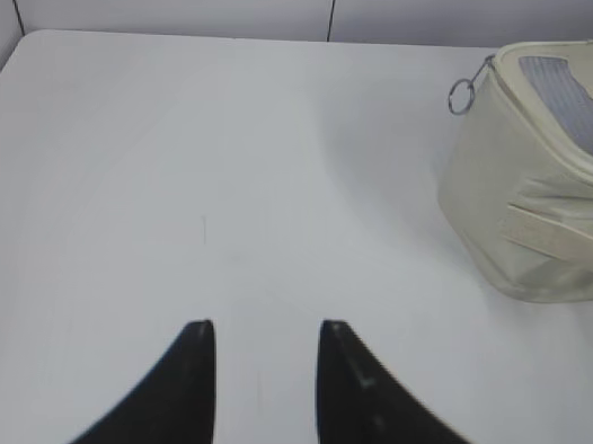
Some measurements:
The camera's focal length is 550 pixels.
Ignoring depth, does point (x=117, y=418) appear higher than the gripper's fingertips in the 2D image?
No.
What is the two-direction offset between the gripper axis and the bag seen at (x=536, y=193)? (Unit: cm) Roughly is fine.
Shift 18 cm right and 5 cm down.
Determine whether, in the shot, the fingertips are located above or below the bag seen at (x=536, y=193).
The fingertips appear below the bag seen at (x=536, y=193) in the shot.
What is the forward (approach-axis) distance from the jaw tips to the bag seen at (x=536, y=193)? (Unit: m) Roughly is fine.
Roughly 0.25 m.
